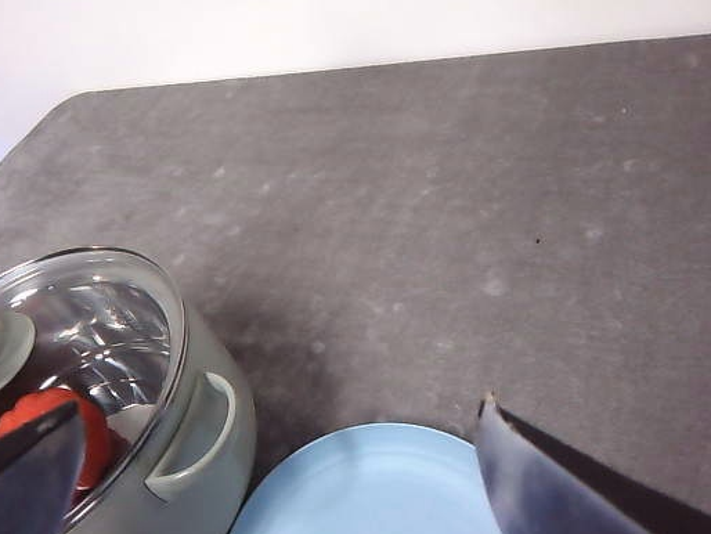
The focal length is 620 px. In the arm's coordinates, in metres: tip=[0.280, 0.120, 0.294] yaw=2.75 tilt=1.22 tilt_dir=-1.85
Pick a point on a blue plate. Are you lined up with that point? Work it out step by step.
Blue plate: at (375, 513)
Going straight down, the gripper lands: below the picture
Error right in the picture ≈ -0.015 m
Error up in the picture ≈ 0.121 m
Picture right, in the arm's axes = (cos(yaw), sin(yaw)) = (cos(2.75), sin(2.75)) = (-0.924, 0.382)
Picture up, in the arm's axes = (-sin(yaw), cos(yaw)) = (-0.382, -0.924)
Move = error right × picture right + error up × picture up = -0.015 × (-0.924, 0.382) + 0.121 × (-0.382, -0.924) = (-0.032, -0.118) m
Target = tip + move = (0.280, 0.120) + (-0.032, -0.118) = (0.248, 0.002) m
Length of the move = √((-0.032)² + (-0.118)²) = 0.122 m
Lined up (within 0.02 m)? 0.122 ≥ 0.02, so no
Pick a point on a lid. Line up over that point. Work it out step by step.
Lid: at (98, 311)
Going straight down, the gripper lands: below the picture
Error right in the picture ≈ -0.197 m
Error up in the picture ≈ 0.263 m
Picture right, in the arm's axes = (cos(yaw), sin(yaw)) = (cos(2.75), sin(2.75)) = (-0.924, 0.382)
Picture up, in the arm's axes = (-sin(yaw), cos(yaw)) = (-0.382, -0.924)
Move = error right × picture right + error up × picture up = -0.197 × (-0.924, 0.382) + 0.263 × (-0.382, -0.924) = (0.082, -0.318) m
Target = tip + move = (0.280, 0.120) + (0.082, -0.318) = (0.362, -0.198) m
Length of the move = √(0.082² + (-0.318)²) = 0.328 m
Lined up before moving (within 0.02 m)? 0.328 ≥ 0.02, so no
